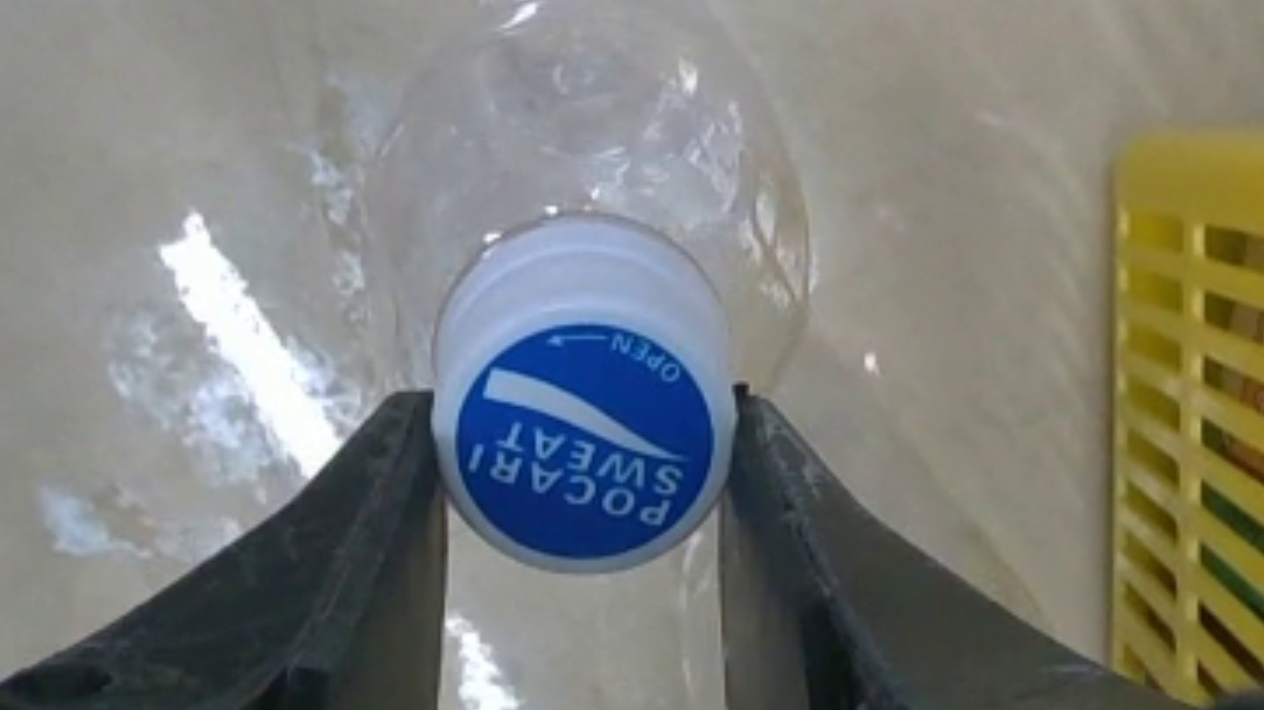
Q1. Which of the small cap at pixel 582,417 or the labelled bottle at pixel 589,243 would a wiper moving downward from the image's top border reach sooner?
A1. the labelled bottle

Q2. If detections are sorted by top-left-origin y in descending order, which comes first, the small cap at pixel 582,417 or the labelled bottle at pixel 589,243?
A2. the small cap

